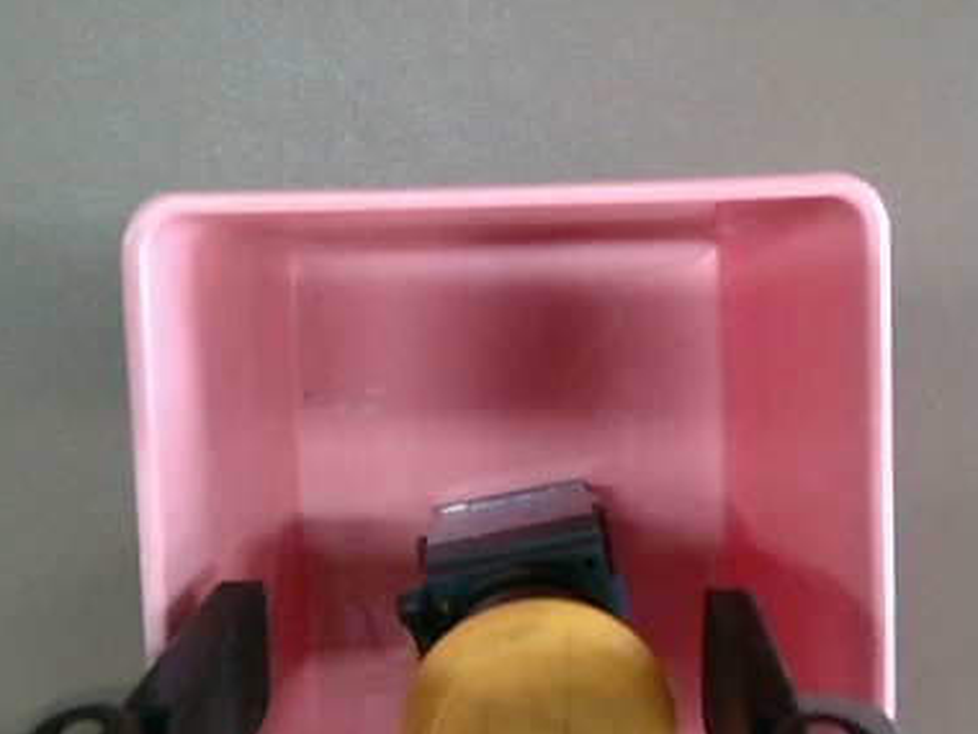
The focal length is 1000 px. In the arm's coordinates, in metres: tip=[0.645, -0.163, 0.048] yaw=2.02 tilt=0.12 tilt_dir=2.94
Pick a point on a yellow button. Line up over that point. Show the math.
Yellow button: pixel (539, 730)
Spot straight below the gripper: (491, 632)
Gap right in the picture ≈ 0.006 m
Gap up in the picture ≈ -0.002 m
Picture right, in the arm's axes = (cos(yaw), sin(yaw)) = (cos(2.02), sin(2.02)) = (-0.434, 0.901)
Picture up, in the arm's axes = (-sin(yaw), cos(yaw)) = (-0.901, -0.434)
Move = gap right × picture right + gap up × picture up = 0.006 × (-0.434, 0.901) + (-0.002) × (-0.901, -0.434) = (-0.001, 0.006) m
New position = tip + move = (0.645, -0.163) + (-0.001, 0.006) = (0.644, -0.157) m
Length of the move = √((-0.001)² + 0.006²) = 0.006 m
Already lined up (within 0.02 m)? 0.006 < 0.02, so yes
